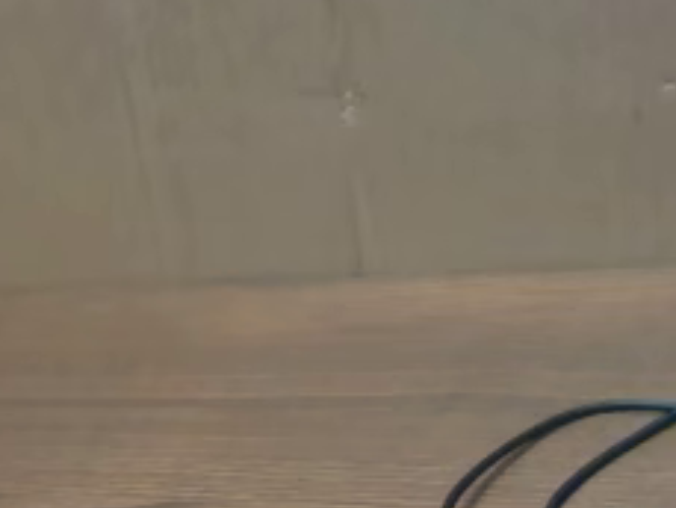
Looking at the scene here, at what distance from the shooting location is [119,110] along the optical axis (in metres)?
0.661

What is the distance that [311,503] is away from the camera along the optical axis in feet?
1.398

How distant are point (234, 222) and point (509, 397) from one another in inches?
10.24

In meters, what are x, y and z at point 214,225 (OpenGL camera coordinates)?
(-0.088, 0.019, -0.676)

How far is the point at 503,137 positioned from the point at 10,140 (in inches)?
13.70

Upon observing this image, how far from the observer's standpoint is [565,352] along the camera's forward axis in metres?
0.525

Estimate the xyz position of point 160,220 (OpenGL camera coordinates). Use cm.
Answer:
(-12.7, 2.3, -68.4)

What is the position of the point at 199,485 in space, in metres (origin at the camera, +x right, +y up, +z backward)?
(-0.067, -0.111, -0.450)

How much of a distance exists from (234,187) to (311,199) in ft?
0.179

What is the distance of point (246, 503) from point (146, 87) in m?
0.327

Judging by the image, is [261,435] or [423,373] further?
[423,373]

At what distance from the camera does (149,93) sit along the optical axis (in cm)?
65.1

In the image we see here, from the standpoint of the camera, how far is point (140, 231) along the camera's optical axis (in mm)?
692

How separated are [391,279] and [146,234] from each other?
0.599 ft

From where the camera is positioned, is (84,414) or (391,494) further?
(84,414)

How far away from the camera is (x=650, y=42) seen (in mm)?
569

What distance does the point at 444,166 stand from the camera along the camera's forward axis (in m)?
0.624

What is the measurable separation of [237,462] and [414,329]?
6.18 inches

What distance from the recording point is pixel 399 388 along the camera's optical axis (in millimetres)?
513

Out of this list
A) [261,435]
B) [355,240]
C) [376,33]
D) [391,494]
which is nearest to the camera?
[391,494]

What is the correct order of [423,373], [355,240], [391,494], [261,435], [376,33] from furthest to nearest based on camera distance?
[355,240] > [376,33] > [423,373] > [261,435] > [391,494]

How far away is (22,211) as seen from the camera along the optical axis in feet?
2.325

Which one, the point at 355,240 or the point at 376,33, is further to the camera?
the point at 355,240
